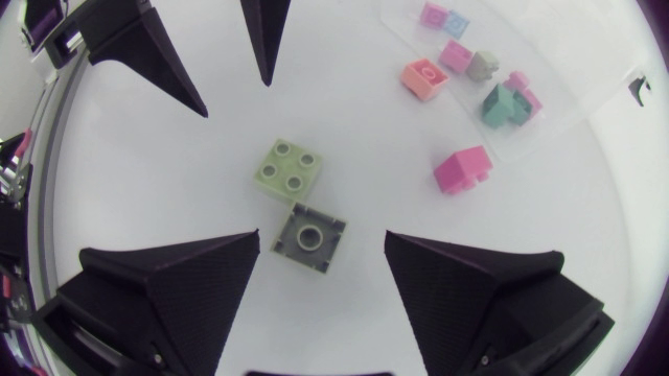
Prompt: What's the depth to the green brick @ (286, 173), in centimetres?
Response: about 13.5 cm

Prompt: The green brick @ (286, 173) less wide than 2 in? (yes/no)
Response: yes

